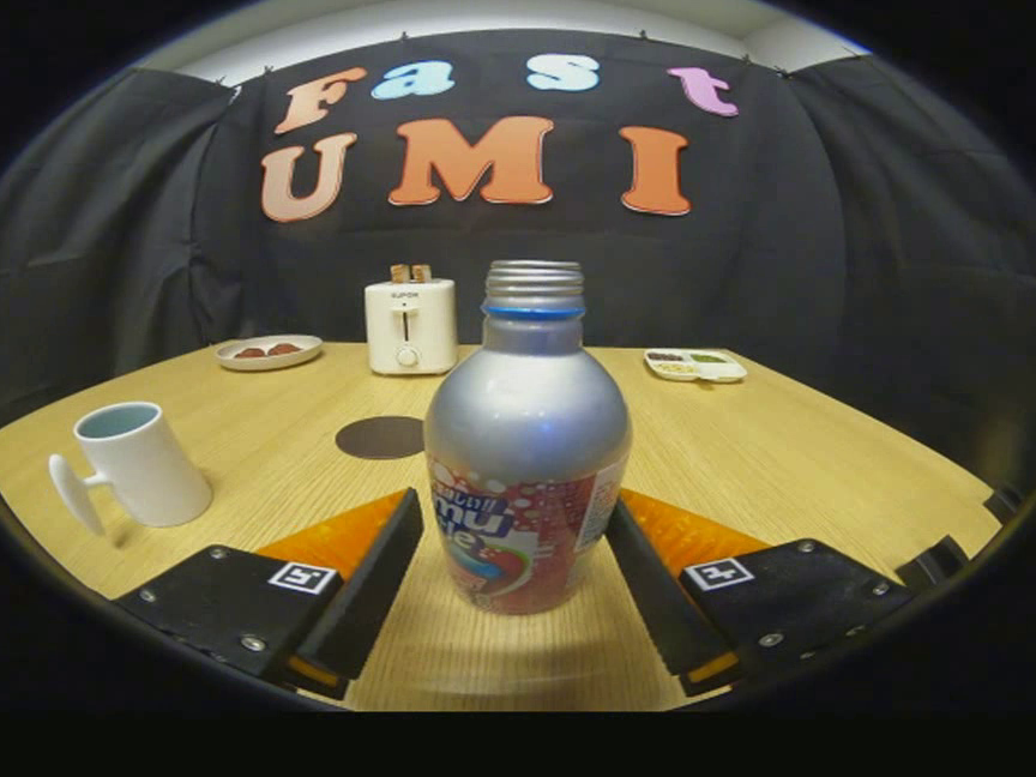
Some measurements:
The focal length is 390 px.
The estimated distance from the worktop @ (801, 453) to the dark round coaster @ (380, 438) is 42.7 centimetres.
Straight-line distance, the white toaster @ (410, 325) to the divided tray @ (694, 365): 46.3 centimetres.
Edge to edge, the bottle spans 6.3 centimetres.
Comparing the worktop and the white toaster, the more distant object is the white toaster.
